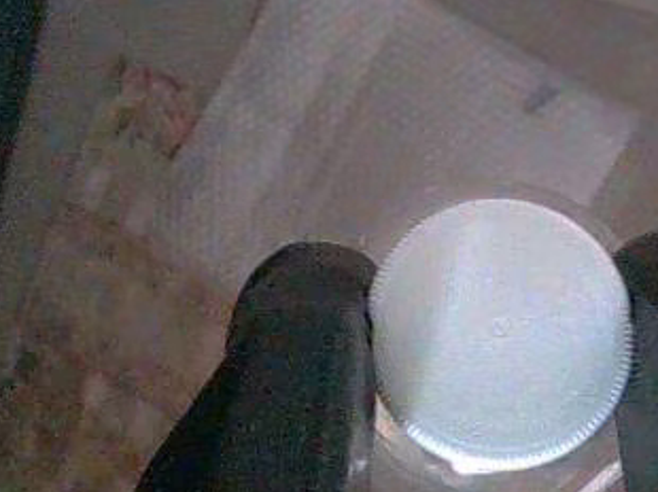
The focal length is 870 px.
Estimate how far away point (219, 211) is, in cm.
68.6
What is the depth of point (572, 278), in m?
0.09
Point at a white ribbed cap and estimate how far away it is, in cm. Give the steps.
Location: (501, 323)
Edge pixels: (491, 201), (513, 469)
Apparent span = √((513 − 491)² + (469 − 201)²) = 269 px
Real span ≈ 2.8 cm
Distance from the camera = focal length × real span / apparent span = 870 × 2.8 / 269 = 9.1 cm
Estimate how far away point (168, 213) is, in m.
0.70
